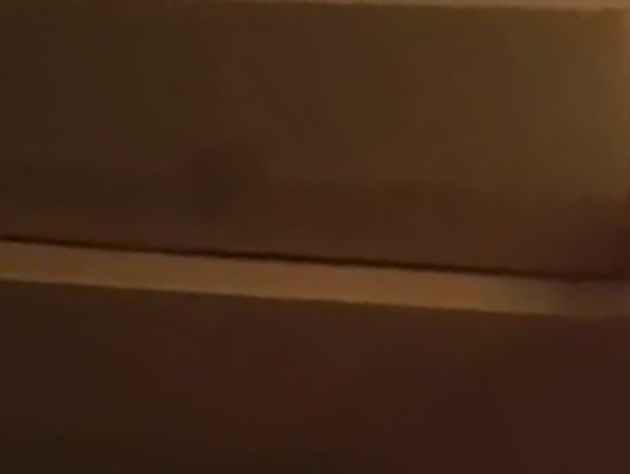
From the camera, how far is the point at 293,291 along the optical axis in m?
1.025

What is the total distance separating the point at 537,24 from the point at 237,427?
458mm

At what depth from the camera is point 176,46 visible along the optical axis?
0.958 m

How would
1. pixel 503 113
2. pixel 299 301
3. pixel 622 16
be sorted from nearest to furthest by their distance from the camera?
pixel 622 16 < pixel 503 113 < pixel 299 301

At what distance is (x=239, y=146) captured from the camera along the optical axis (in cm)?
100.8

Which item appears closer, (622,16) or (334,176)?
(622,16)

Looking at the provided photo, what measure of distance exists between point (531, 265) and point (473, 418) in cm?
14.5

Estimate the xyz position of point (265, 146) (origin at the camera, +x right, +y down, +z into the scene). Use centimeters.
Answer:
(-3.7, -6.8, 100.6)

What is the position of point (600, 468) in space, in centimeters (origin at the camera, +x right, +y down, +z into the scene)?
(21.5, 17.4, 101.2)

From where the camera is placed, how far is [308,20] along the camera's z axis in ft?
3.057

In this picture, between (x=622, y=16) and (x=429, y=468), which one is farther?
(x=429, y=468)

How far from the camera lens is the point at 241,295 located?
103.7 centimetres

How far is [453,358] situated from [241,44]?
11.20 inches

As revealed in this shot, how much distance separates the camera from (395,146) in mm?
979

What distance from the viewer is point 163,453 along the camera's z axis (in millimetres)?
1193

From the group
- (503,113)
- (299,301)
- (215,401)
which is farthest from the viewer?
(215,401)

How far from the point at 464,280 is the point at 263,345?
0.181 meters

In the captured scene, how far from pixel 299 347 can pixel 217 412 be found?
128 millimetres

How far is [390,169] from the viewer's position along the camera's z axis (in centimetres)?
99.1

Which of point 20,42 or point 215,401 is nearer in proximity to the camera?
point 20,42

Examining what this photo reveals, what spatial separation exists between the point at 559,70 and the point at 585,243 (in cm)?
13.1

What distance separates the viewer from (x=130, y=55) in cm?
97.2

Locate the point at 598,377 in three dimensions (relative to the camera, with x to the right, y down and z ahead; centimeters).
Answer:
(20.4, 10.1, 96.4)
